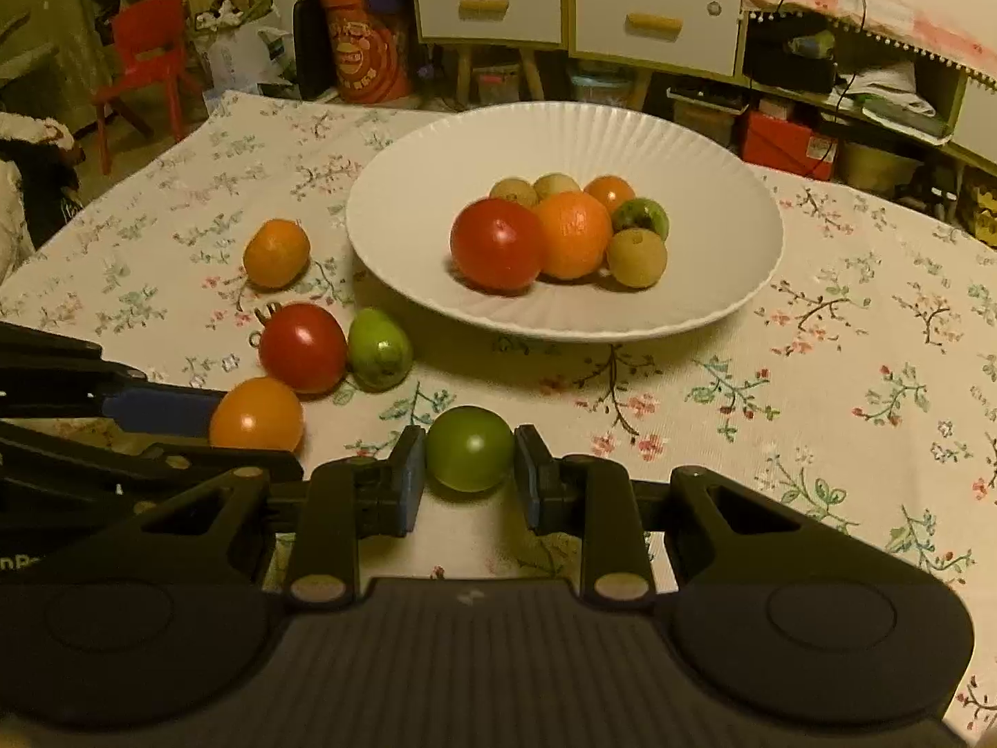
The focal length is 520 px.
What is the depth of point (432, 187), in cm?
27.3
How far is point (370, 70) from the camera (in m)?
1.324
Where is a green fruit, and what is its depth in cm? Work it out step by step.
Position in the image: (471, 443)
Endpoints: (469, 406), (469, 492)
Apparent size = 492 − 406 = 86 px
Real size ≈ 2.5 cm
Distance from the camera = focal length × real size / apparent size = 520 × 2.5 / 86 = 15.1 cm
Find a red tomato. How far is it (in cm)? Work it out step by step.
Position in the image: (498, 243)
Endpoints: (450, 231), (544, 258)
Apparent size = √((544 − 450)² + (258 − 231)²) = 98 px
Real size ≈ 3.9 cm
Distance from the camera = focal length × real size / apparent size = 520 × 3.9 / 98 = 20.7 cm
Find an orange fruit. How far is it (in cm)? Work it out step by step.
Position in the image: (574, 221)
Endpoints: (569, 192), (581, 277)
Apparent size = √((581 − 569)² + (277 − 192)²) = 86 px
Real size ≈ 3.7 cm
Distance from the camera = focal length × real size / apparent size = 520 × 3.7 / 86 = 22.4 cm
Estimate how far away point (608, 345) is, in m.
0.210
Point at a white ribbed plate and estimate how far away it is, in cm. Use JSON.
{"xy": [724, 243], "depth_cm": 21.8}
